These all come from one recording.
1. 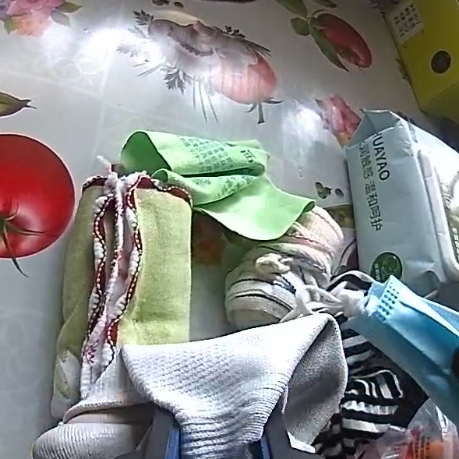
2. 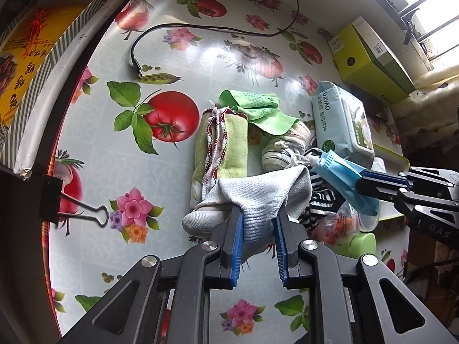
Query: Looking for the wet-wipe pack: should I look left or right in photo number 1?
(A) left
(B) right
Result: (B) right
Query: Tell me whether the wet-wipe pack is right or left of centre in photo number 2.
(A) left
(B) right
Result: (B) right
